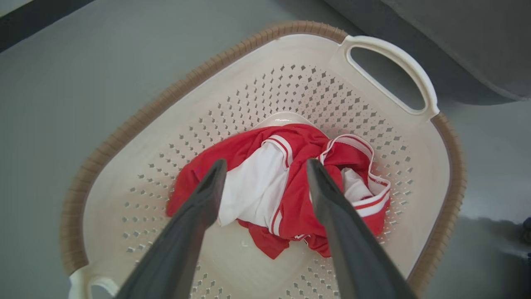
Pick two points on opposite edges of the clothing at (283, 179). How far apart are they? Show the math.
True span ≈ 16.5 cm
Opposite edges: (267, 254), (296, 124)
Apparent span = sqrt((296 - 267)^2 + (254 - 124)^2) = 133 px
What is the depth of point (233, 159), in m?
0.243
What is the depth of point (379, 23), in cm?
30.3
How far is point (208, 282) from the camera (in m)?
0.224
